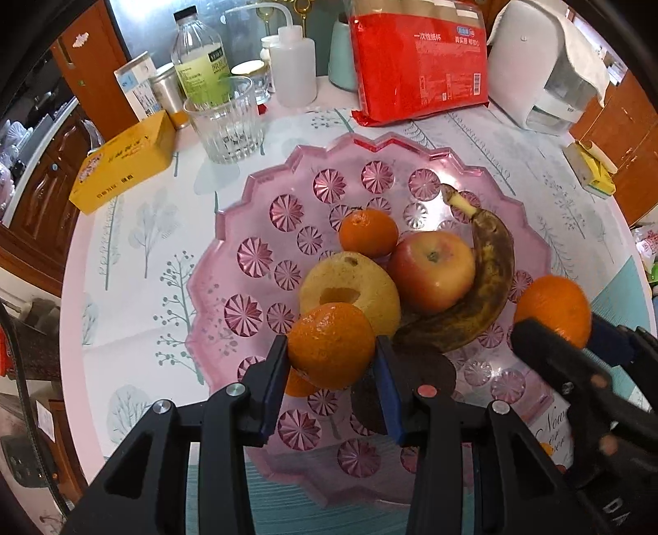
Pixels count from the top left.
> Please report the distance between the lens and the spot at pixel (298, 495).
Roughly 15.3 centimeters from the viewpoint.
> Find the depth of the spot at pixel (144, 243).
Roughly 23.2 centimeters.
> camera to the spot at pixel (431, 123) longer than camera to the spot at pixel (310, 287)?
yes
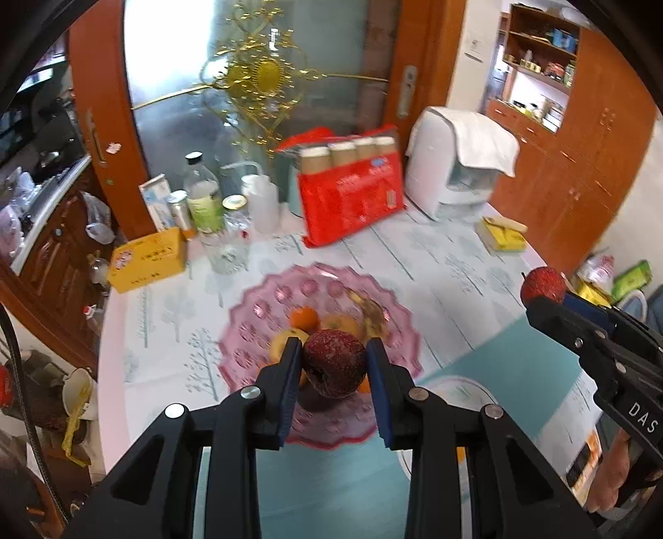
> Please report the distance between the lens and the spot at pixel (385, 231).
Roughly 58.7 centimeters from the viewpoint.
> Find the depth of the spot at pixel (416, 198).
Roughly 64.6 centimeters.
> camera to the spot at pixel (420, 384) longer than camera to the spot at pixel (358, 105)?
no
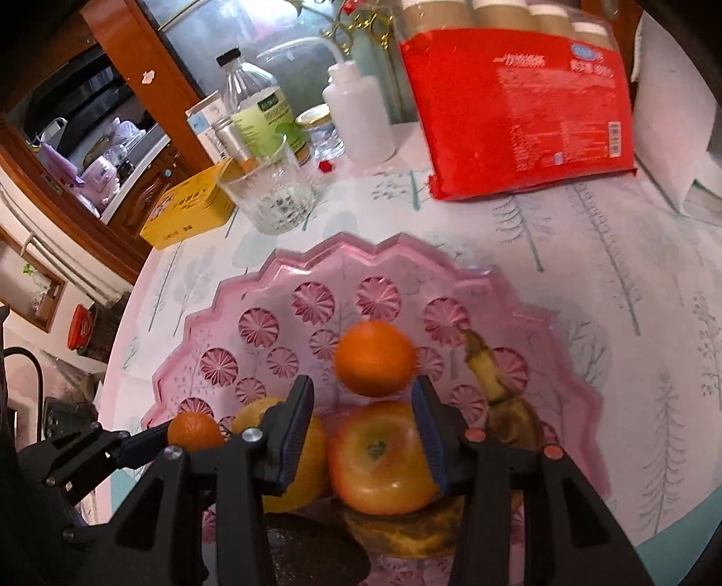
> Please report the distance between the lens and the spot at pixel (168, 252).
Roughly 35.3 centimeters from the viewpoint.
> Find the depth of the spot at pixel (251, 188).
Roughly 23.0 centimeters.
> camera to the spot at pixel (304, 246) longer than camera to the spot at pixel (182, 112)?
no
